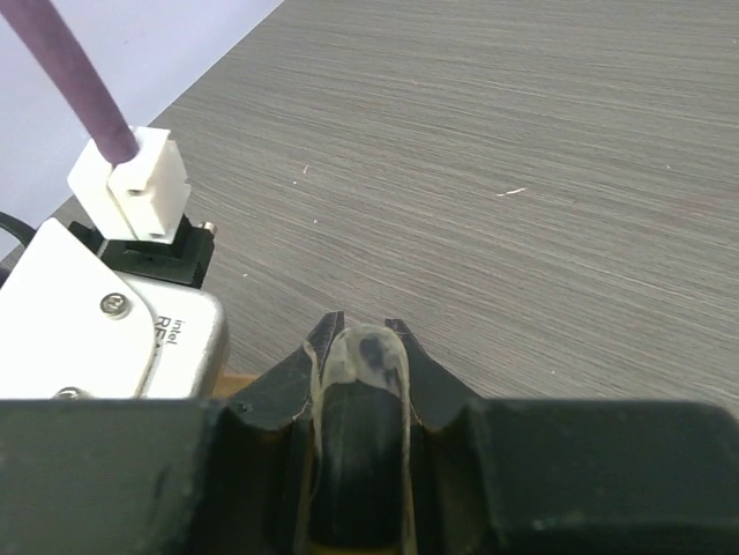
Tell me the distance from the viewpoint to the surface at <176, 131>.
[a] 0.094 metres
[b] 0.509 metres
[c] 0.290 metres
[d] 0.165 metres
[b] 0.509 metres
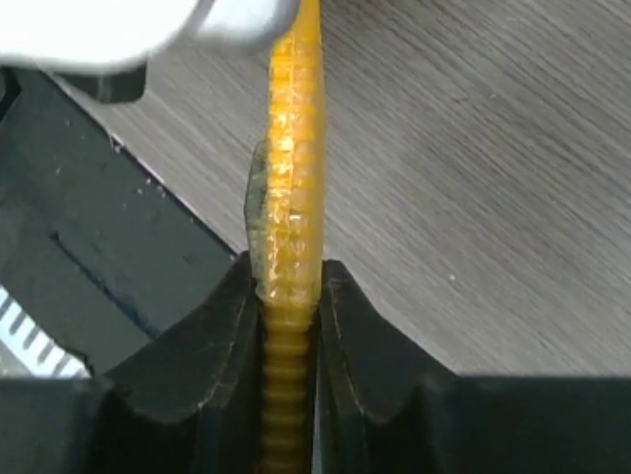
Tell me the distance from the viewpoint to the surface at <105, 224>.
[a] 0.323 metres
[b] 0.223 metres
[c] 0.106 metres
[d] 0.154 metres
[a] 0.323 metres
